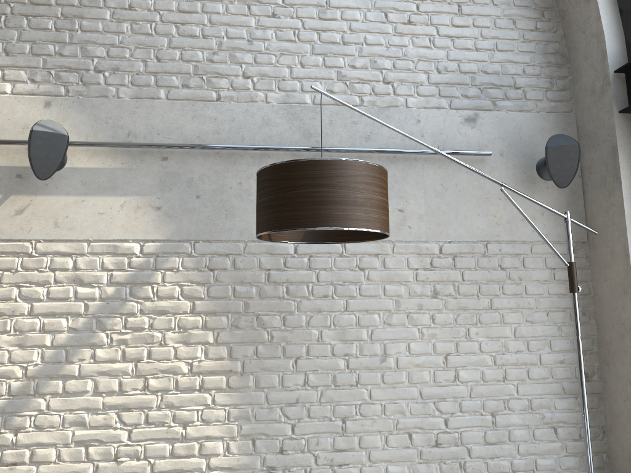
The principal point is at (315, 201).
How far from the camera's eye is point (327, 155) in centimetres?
309

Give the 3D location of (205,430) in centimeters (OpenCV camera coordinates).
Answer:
(-56, 116, 276)

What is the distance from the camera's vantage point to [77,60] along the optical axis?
302 cm

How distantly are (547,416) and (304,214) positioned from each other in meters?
1.98

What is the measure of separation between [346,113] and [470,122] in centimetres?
75

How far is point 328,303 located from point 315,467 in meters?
0.83

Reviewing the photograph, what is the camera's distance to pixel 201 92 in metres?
3.07

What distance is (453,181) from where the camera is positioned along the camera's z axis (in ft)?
10.4

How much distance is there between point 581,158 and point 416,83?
1090 millimetres

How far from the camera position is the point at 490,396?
9.73ft

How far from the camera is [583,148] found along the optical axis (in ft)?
10.6

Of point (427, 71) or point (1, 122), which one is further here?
point (427, 71)

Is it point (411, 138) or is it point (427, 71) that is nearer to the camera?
point (411, 138)

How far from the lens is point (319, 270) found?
9.78 ft

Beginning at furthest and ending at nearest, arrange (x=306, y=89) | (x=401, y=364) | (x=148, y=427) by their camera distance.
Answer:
(x=306, y=89)
(x=401, y=364)
(x=148, y=427)

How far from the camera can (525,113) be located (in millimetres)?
3288

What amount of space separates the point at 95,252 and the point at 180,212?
18.9 inches

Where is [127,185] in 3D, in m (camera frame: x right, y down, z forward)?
(-1.01, -0.09, 2.93)

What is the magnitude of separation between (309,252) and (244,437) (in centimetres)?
100

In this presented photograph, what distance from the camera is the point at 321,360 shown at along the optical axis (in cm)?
289

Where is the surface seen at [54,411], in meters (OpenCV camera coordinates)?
(-1.29, 1.04, 2.69)

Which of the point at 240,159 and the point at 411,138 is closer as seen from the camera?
the point at 411,138

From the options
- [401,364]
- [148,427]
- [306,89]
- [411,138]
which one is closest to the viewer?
[411,138]
